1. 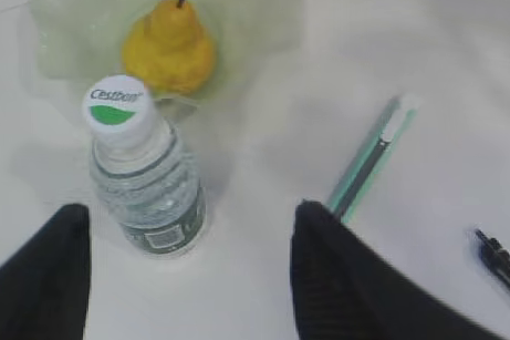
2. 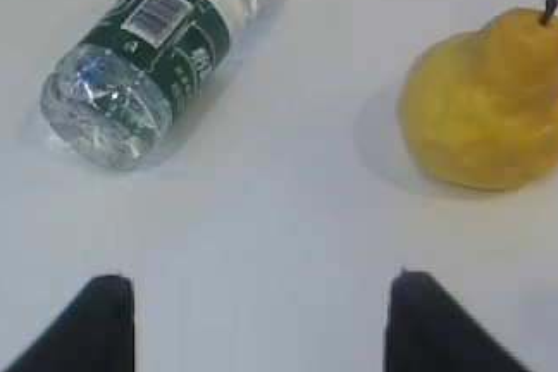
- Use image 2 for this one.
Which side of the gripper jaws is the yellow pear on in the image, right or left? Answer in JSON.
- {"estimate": "right"}
